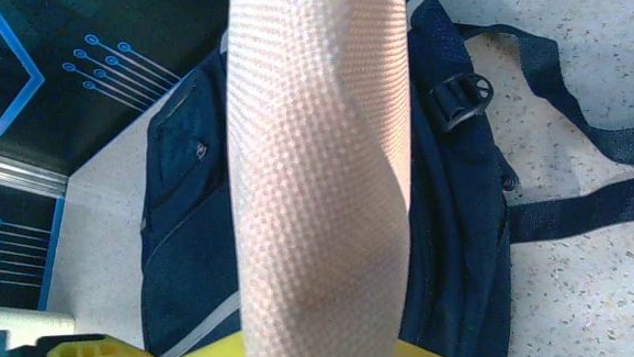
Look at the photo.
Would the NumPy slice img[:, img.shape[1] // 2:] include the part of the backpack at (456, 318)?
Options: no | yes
yes
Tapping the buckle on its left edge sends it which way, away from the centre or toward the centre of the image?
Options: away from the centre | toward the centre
away from the centre
